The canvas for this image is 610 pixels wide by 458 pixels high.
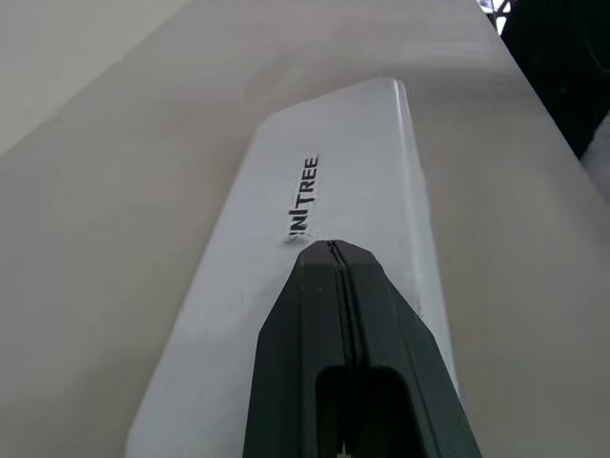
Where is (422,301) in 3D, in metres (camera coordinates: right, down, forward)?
(0.030, 0.018, 0.095)

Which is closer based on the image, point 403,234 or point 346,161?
point 403,234

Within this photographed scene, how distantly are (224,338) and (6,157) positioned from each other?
24.2 cm

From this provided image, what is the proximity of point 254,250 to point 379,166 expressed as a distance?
0.054m

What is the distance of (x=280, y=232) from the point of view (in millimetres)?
126

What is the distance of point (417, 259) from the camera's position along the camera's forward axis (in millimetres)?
102

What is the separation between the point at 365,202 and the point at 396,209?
11 mm

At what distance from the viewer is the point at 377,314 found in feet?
0.213

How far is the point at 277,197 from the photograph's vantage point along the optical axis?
0.141 metres

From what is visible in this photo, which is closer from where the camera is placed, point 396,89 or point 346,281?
point 346,281

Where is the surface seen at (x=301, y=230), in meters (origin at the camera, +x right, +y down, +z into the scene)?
(-0.001, 0.000, 0.122)

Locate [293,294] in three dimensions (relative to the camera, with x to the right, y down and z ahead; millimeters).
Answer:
(-2, 12, 70)

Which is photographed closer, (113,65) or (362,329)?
(362,329)

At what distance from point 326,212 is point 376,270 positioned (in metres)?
0.052

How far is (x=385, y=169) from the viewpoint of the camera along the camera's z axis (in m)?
0.133

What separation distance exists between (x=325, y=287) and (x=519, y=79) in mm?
279

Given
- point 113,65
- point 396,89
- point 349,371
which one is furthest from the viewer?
point 113,65

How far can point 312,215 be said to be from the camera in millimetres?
126

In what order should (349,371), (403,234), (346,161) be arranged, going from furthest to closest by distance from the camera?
(346,161), (403,234), (349,371)

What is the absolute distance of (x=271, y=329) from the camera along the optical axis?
0.065 m

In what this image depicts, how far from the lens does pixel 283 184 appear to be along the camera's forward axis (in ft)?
0.479

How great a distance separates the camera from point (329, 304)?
0.066 m
